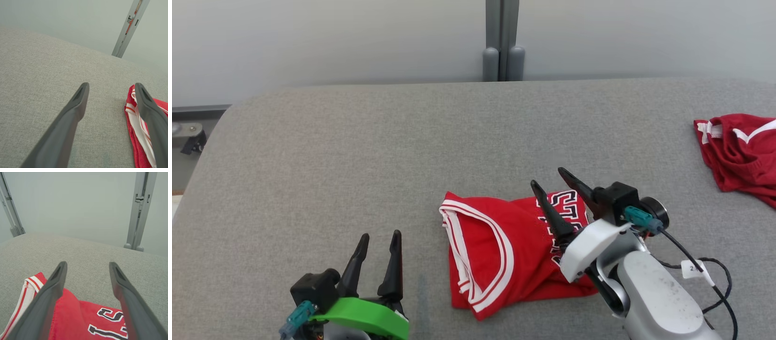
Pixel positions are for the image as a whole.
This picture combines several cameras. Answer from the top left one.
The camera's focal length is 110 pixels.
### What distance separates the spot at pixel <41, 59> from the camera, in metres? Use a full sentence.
The spot at pixel <41, 59> appears at a camera distance of 0.291 metres.

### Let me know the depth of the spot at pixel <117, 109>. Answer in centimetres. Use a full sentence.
From the viewpoint of this photo, the spot at pixel <117, 109> is 22.3 centimetres away.

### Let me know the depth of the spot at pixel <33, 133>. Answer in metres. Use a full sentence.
Measured from the camera, the spot at pixel <33, 133> is 0.170 metres away.

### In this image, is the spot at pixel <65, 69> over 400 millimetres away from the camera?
no

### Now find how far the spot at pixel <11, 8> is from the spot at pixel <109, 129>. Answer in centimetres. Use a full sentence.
As the crow flies, the spot at pixel <109, 129> to the spot at pixel <11, 8> is 75.3 centimetres.

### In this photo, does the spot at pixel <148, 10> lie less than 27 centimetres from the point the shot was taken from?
no

